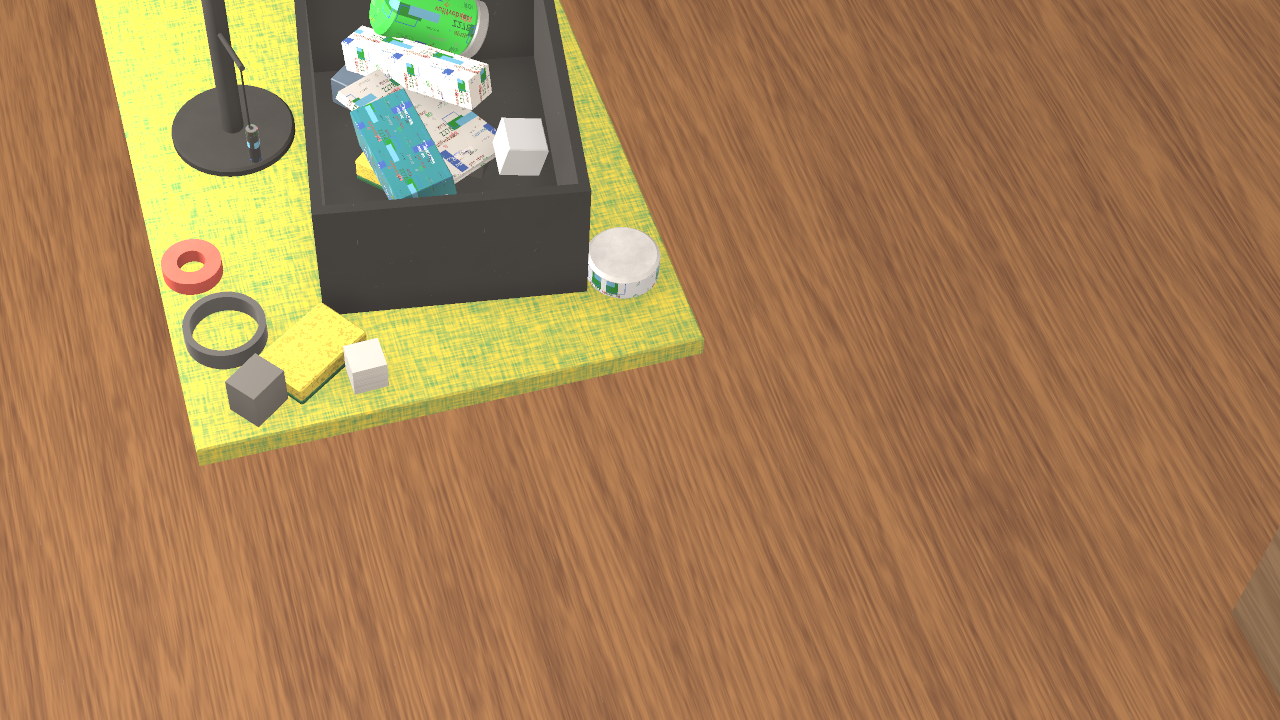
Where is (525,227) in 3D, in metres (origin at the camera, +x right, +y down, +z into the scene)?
(-0.125, -0.145, 2.183)

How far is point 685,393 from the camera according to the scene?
338.8 cm

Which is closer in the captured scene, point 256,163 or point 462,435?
point 256,163

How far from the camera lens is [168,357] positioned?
11.095ft

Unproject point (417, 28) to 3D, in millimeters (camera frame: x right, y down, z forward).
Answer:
(-259, -386, 2319)

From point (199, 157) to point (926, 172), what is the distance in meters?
1.73

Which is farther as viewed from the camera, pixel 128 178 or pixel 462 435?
pixel 128 178

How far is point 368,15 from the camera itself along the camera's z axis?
2419 millimetres

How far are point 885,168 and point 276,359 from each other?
1814 mm

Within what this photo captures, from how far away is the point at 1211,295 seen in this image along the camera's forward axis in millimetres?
3579

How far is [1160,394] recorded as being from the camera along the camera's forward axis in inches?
135.27

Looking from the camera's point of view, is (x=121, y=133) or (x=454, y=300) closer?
(x=454, y=300)

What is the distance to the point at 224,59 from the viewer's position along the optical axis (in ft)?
7.54

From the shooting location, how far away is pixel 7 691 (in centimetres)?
298.6

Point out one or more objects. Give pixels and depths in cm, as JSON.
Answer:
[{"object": "box", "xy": [418, 67], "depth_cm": 228.5}]

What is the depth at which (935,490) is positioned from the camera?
3.29 meters

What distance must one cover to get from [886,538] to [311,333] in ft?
4.33

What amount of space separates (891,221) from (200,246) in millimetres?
1683
